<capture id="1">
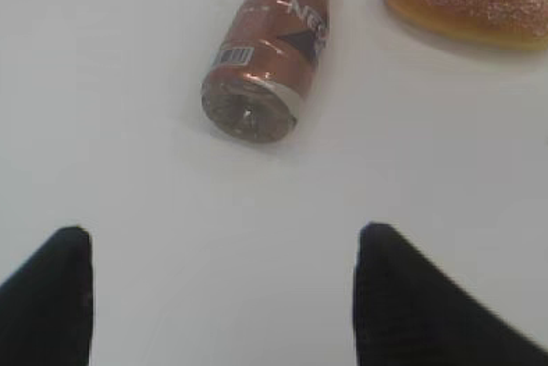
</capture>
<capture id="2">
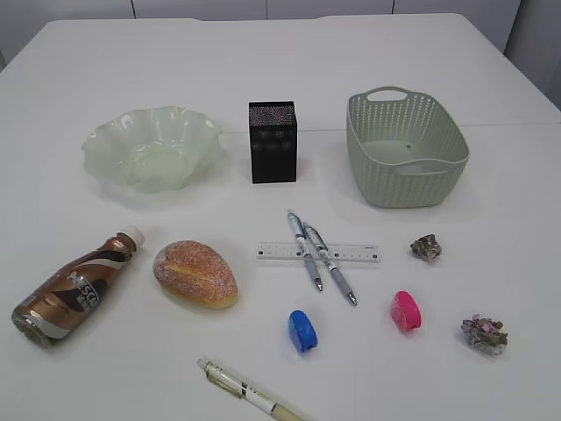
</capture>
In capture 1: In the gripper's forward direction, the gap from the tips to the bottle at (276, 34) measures 267mm.
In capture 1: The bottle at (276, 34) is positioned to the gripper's right.
